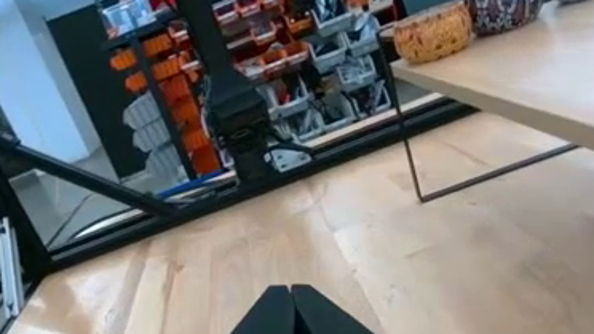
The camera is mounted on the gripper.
Please determine how far apart point column 403, row 315 and point column 122, row 269 are.
(1) 20 cm
(2) 42 cm
Answer: (2)
What distance separates point column 106, row 106 from the camera?
(1) 281 cm
(2) 690 cm
(3) 1081 cm
(4) 440 cm
Answer: (4)
Give the 3D distance separating point column 556, row 23 and point column 75, row 211.
(1) 869 cm
(2) 204 cm
(3) 1793 cm
(4) 421 cm
Answer: (4)
point column 75, row 211 further than 600 cm from cam
(1) Yes
(2) No
Answer: (2)
Tell me the distance from the viewpoint to point column 334, row 146.
(1) 33 cm
(2) 81 cm
(3) 128 cm
(4) 52 cm
Answer: (2)
distance camera point column 403, row 315
(1) 56 cm
(2) 39 cm
Answer: (2)
